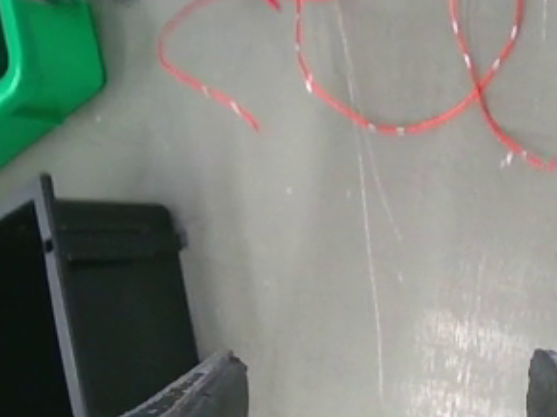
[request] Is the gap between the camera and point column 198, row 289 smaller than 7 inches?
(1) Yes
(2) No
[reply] 2
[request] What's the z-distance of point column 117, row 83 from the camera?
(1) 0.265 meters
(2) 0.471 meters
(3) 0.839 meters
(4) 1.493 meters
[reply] 2
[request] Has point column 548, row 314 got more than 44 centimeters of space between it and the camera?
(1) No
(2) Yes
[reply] 1
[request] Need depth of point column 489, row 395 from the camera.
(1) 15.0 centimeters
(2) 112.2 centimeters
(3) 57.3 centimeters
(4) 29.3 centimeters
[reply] 4
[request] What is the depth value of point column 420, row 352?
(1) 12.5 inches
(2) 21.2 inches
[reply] 1
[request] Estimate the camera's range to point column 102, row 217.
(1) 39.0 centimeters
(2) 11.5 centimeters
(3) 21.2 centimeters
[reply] 1
